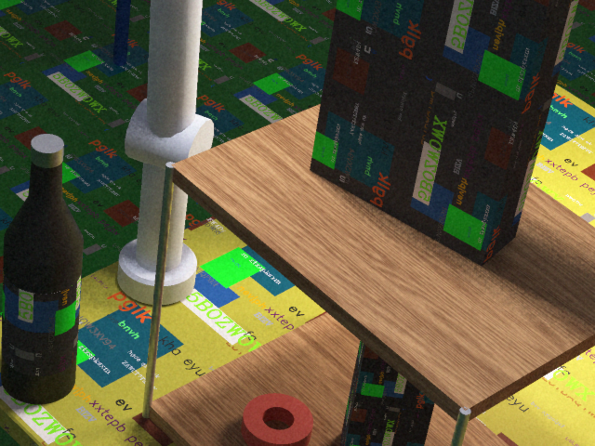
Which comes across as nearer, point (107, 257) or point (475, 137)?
point (475, 137)

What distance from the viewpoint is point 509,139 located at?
4.436 ft

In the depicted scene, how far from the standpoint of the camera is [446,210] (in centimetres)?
142.9

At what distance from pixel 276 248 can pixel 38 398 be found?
387mm

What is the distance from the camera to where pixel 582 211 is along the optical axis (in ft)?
6.736

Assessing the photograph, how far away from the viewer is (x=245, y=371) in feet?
5.689

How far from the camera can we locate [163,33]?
1.608 meters

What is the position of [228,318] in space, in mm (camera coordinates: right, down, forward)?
(-76, 104, 1819)

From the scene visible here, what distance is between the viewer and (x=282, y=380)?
173.0 centimetres

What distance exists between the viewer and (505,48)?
4.308ft

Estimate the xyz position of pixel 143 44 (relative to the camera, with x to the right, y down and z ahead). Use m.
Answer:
(-0.321, -0.374, 3.470)

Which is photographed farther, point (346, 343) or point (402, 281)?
point (346, 343)

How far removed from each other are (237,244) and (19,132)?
53.36 inches

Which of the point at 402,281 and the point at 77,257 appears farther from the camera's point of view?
the point at 77,257

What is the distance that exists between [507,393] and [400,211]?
213 mm

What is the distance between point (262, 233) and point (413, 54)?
0.203 meters

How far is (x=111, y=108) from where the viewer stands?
3.277 m
